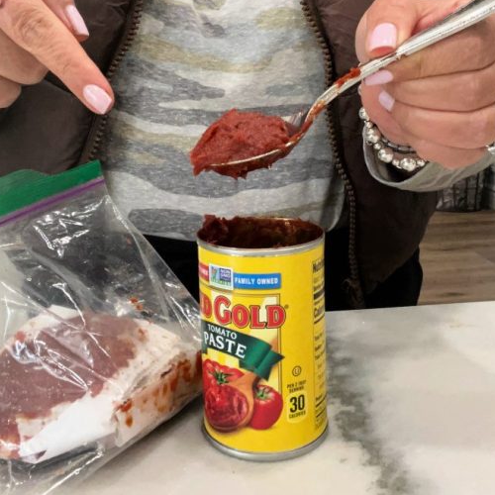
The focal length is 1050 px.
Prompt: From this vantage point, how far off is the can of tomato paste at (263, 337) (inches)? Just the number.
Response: 16.0

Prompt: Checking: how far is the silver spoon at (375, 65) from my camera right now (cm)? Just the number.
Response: 46.0

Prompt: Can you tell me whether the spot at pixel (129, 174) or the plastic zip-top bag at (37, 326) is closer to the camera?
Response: plastic zip-top bag at (37, 326)

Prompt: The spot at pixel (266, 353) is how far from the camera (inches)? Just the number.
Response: 16.0

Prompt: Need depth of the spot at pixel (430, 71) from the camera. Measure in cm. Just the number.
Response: 46.2

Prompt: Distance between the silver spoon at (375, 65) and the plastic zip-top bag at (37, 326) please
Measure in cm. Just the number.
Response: 18.5

